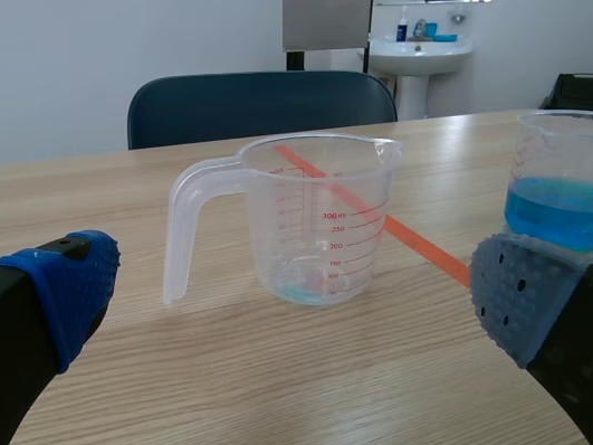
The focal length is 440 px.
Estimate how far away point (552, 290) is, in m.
0.083
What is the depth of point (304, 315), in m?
0.265
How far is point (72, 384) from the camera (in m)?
0.219
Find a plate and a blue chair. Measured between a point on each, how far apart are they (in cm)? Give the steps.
Plate: pixel (327, 13), depth: about 127.4 cm
Blue chair: pixel (260, 106), depth: about 73.5 cm
Difference in the image plane: about 50.4 cm
Depth difference = 127.4 - 73.5 = 53.9 cm
Total distance = sqrt(difference in the image plane^2 + depth difference^2) = sqrt(50.4^2 + 53.9^2) = 73.8 cm
